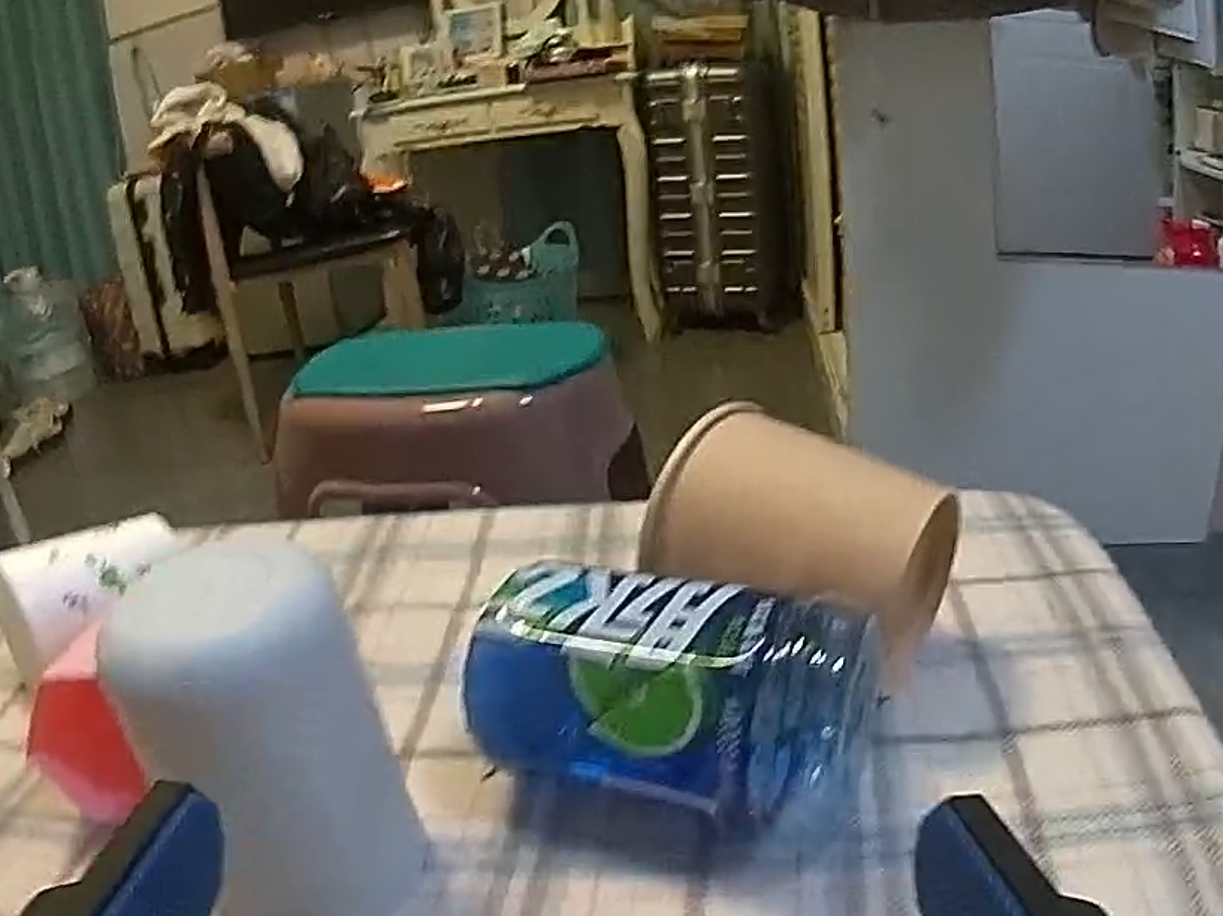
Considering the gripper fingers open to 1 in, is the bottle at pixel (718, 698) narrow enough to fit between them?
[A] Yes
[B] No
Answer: B
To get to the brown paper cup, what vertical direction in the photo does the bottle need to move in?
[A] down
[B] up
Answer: B
